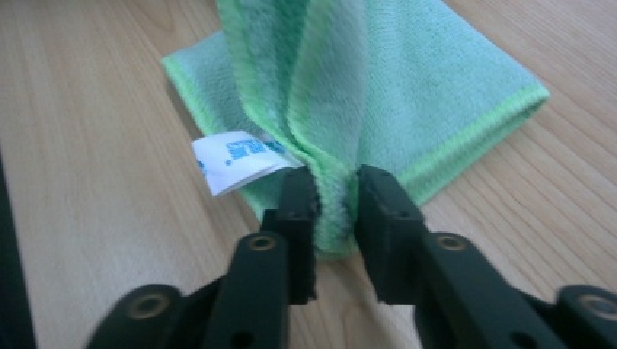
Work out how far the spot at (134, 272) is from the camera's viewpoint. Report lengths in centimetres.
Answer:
I'd estimate 12.1 cm.
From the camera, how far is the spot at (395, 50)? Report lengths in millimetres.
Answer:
Looks like 131 mm.
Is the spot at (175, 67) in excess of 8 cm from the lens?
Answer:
yep
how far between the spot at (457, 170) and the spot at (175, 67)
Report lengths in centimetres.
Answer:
Somewhere around 13.6 cm.
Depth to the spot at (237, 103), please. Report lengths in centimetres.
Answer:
Depth: 13.3 cm.
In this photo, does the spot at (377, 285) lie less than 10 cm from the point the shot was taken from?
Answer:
yep
